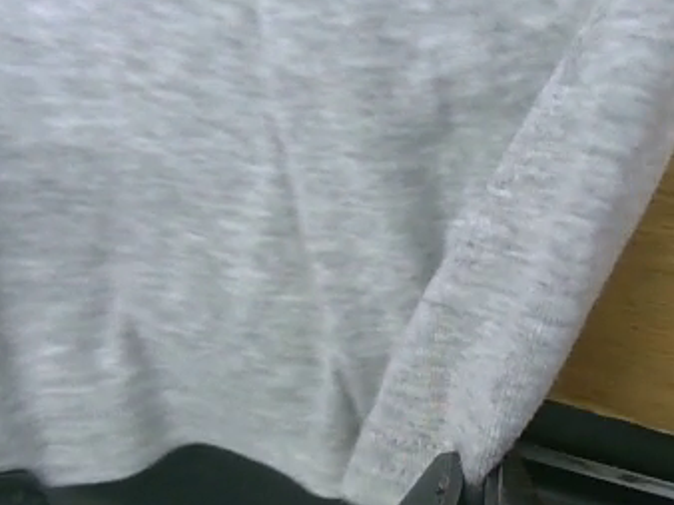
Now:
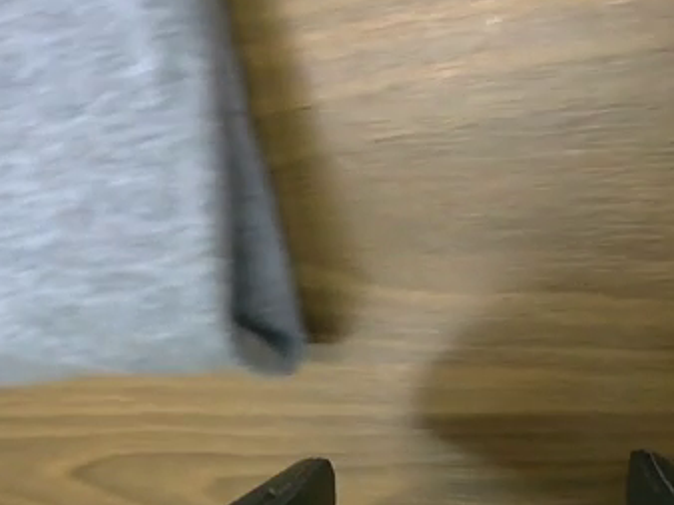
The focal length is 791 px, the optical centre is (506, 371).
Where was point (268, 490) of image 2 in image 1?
on the gripper
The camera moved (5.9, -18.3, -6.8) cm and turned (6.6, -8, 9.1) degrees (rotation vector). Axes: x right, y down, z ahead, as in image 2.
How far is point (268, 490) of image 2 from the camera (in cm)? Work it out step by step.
Match in image 1: it moves with the camera, so can't triangulate
Estimated depth: about 12.2 cm
